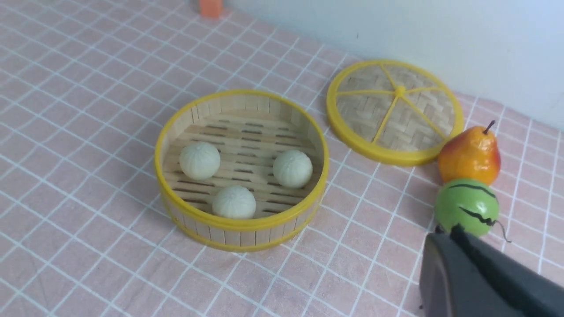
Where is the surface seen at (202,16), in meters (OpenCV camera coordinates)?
(-0.177, -0.303, 0.814)

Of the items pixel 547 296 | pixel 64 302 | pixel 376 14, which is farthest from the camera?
pixel 376 14

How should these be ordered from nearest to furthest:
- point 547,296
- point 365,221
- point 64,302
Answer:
point 547,296 → point 64,302 → point 365,221

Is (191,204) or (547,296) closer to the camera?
(547,296)

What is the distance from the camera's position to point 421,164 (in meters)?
0.625

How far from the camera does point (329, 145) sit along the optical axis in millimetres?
637

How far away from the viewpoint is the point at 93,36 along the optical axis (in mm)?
748

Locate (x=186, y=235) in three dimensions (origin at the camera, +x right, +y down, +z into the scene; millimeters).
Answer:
(-134, 90, 516)

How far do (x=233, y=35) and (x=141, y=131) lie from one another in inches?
11.43

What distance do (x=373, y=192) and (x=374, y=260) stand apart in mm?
109

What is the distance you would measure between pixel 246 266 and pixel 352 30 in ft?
1.599

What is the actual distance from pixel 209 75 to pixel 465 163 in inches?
17.44

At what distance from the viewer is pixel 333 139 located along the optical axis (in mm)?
646

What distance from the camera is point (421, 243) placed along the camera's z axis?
54.1cm

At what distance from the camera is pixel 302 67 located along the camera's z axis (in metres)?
0.743

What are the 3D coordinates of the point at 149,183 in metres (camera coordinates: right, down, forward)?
(-0.196, 0.025, 0.559)

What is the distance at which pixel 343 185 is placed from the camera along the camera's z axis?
0.591 m

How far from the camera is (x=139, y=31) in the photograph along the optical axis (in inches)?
30.24

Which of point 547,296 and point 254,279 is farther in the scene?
point 254,279

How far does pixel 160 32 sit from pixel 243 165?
381 mm

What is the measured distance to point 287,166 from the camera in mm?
518

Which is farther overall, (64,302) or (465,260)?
(64,302)

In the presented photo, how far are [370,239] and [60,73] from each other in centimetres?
57.7
